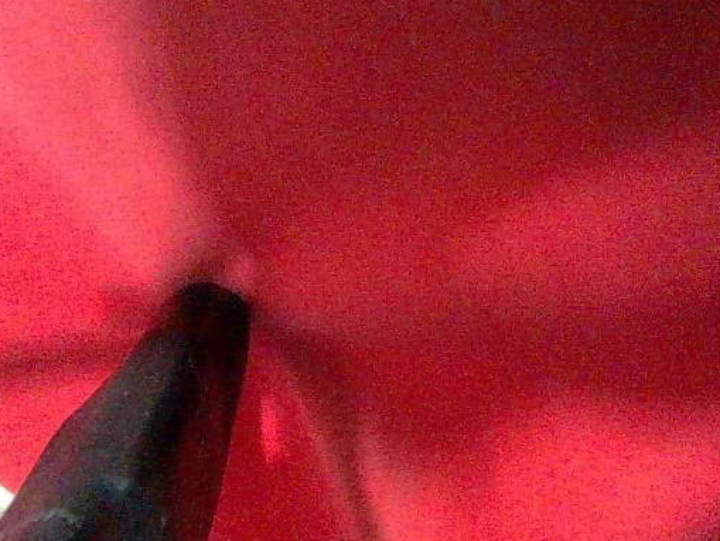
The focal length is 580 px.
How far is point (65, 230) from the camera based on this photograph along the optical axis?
0.308ft

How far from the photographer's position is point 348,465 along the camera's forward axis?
0.328 ft

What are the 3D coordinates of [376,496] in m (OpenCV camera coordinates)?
(0.003, 0.040, 0.102)

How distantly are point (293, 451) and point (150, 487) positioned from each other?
0.047 metres

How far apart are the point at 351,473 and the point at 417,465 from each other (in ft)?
0.039

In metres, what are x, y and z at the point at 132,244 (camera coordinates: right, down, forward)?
(-0.038, -0.004, 0.095)

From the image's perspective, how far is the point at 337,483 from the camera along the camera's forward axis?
10.2 cm

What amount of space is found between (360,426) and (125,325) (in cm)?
4.1

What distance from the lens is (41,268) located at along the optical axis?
9.6 centimetres

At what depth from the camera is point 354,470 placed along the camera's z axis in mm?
100

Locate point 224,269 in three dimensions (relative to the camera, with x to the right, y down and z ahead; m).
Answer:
(-0.022, 0.000, 0.095)

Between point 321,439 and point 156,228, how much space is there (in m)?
0.045

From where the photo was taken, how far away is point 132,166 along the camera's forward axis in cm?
8.7

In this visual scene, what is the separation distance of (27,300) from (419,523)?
0.263 feet

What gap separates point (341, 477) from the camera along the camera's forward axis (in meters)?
0.101

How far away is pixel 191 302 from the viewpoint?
8.0cm

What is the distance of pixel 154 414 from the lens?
6.4 cm
